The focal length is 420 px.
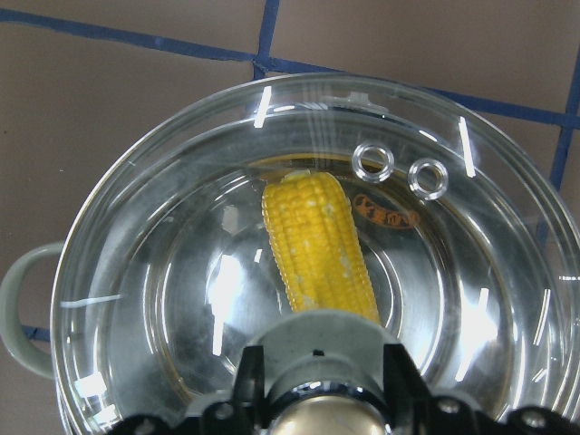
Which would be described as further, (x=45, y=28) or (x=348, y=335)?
(x=45, y=28)

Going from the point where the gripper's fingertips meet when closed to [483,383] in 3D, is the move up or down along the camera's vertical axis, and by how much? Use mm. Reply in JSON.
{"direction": "down", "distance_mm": 31}

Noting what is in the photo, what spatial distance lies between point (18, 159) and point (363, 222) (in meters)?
0.265

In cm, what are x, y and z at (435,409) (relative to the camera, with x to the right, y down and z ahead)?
(3.7, 5.2, 11.1)

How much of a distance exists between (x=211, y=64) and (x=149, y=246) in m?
0.163

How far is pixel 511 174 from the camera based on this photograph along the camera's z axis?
0.189 metres

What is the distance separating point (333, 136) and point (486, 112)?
0.180 meters

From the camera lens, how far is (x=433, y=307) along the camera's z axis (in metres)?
0.267

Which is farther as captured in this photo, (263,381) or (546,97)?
(546,97)

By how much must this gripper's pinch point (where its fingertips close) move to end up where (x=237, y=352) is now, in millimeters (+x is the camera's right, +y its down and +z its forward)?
(-50, 35, 127)

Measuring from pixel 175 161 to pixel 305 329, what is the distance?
0.098 m

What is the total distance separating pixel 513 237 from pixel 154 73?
10.44 inches

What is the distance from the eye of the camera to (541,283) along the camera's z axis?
7.61 inches

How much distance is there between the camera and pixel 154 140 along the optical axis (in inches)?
7.34

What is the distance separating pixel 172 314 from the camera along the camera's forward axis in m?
0.255

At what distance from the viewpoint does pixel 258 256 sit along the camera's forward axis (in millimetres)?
282

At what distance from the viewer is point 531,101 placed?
0.317 meters

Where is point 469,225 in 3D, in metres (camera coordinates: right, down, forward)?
(0.084, 0.005, 0.201)

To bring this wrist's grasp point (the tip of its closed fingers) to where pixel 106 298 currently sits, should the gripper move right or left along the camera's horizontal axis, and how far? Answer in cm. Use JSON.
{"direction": "left", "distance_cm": 10.1}

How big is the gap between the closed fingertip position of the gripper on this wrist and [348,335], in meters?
0.018

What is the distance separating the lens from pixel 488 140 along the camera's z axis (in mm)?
189

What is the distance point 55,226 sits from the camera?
325 mm

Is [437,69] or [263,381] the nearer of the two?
[263,381]

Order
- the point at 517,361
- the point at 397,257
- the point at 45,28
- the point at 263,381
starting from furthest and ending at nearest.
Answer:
the point at 45,28 > the point at 397,257 > the point at 517,361 > the point at 263,381

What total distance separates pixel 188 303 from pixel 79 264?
3.61 inches

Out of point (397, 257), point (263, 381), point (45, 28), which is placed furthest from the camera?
point (45, 28)

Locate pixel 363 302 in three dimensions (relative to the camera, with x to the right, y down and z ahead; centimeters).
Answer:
(3.9, 5.0, 23.8)
